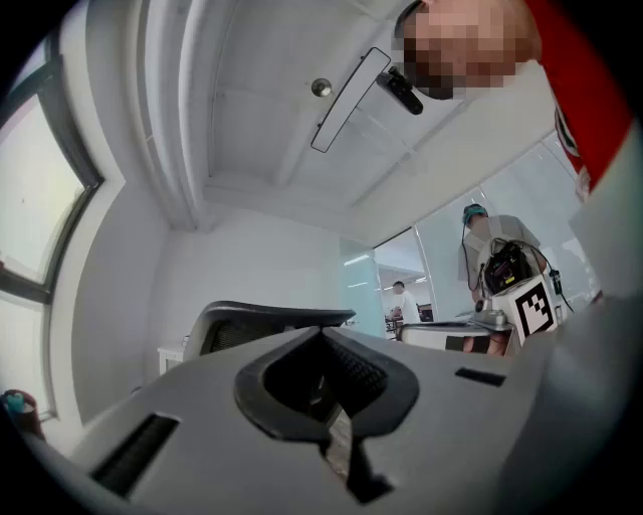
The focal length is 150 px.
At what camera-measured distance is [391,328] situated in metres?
2.443

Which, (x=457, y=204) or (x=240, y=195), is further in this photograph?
(x=240, y=195)

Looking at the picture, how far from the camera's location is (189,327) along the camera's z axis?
4.231 ft

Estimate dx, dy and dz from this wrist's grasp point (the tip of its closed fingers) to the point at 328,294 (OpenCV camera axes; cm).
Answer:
(9.5, 51.0, 210.7)

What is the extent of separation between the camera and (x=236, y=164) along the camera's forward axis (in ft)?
6.455

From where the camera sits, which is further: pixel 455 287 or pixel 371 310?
pixel 371 310

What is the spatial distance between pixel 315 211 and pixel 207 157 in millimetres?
1929

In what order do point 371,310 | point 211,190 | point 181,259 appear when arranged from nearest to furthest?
point 181,259, point 211,190, point 371,310

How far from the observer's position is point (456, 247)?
1.597m

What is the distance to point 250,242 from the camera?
1988 millimetres

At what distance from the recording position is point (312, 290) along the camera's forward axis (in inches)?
84.58

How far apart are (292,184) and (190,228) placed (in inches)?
67.60

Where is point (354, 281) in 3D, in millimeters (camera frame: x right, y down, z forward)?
(556, 416, 2499)

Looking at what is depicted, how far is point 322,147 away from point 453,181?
5.902 feet

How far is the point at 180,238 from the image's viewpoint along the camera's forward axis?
1501 millimetres

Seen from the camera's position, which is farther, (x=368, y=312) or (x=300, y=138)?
(x=368, y=312)

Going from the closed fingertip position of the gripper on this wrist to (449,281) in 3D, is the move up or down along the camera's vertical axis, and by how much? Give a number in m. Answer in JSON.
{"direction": "down", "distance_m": 0.268}

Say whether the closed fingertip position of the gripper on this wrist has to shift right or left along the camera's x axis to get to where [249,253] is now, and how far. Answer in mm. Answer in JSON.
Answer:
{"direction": "left", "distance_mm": 970}

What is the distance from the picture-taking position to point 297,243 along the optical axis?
2302 millimetres

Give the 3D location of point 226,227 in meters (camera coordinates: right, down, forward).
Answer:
(-1.307, -0.397, 1.884)

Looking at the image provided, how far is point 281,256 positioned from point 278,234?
354 millimetres

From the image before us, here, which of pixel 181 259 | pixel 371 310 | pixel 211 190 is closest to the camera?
pixel 181 259

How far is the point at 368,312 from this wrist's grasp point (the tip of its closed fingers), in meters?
2.561

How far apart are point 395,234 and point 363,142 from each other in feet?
5.063

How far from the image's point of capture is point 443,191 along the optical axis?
5.547 feet

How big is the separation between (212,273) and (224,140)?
1.787m

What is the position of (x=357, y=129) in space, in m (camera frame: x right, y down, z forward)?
(0.475, -1.680, 1.628)
